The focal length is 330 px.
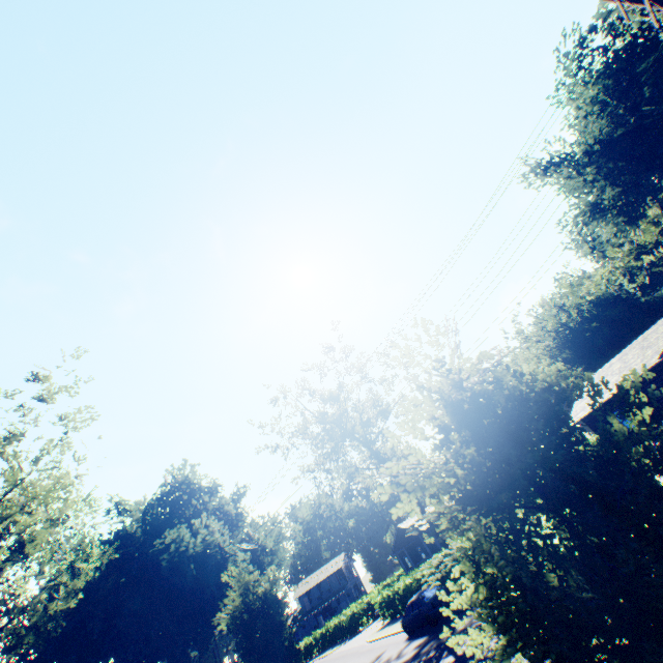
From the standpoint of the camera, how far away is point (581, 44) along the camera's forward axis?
3525cm

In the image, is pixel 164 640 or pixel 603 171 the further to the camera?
pixel 603 171

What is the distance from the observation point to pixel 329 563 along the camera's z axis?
69.1 m

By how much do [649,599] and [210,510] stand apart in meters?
50.1

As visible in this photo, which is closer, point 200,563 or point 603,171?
point 200,563

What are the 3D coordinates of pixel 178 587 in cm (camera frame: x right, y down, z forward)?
(-1538, 2581, 3338)

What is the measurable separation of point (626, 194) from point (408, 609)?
150 ft

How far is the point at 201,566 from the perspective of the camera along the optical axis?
116 ft

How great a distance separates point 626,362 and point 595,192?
24795mm

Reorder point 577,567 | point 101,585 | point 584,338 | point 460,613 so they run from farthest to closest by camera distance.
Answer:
point 584,338 > point 101,585 > point 460,613 > point 577,567

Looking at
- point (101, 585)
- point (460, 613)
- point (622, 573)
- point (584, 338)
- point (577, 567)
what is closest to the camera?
point (622, 573)

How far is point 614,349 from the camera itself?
4859 centimetres

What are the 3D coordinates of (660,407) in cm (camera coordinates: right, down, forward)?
(2311, 535, 2330)

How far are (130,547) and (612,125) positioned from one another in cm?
7612

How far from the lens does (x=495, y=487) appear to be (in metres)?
3.22

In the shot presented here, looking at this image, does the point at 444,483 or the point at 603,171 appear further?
the point at 603,171

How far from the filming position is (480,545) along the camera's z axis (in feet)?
10.1

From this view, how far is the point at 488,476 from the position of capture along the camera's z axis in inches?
132

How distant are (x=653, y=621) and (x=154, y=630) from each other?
4507 cm

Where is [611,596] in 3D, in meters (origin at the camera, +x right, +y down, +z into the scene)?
(2.38, 2.25, 2.82)

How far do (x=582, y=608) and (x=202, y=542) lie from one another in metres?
44.4

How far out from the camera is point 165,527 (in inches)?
1497

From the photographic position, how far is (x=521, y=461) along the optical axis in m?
3.35
